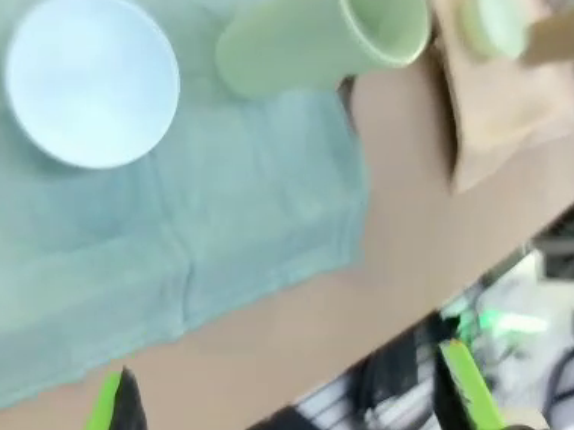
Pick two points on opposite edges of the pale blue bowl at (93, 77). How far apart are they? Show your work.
Real size ~ 11.8 cm
Opposite edges: (3, 78), (179, 78)
Size in pixels = 179 - 3 = 176 px
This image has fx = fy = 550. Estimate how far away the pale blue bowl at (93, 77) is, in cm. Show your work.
Distance from the camera = focal length * real size / size in pixels = 550 * 11.8 / 176 = 36.9 cm
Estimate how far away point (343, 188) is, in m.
0.526
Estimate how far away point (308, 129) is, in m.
0.500
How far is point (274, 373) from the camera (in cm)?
50.5
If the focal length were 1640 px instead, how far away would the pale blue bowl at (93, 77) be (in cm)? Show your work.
Distance from the camera = focal length * real size / size in pixels = 1640 * 11.8 / 176 = 110.0 cm
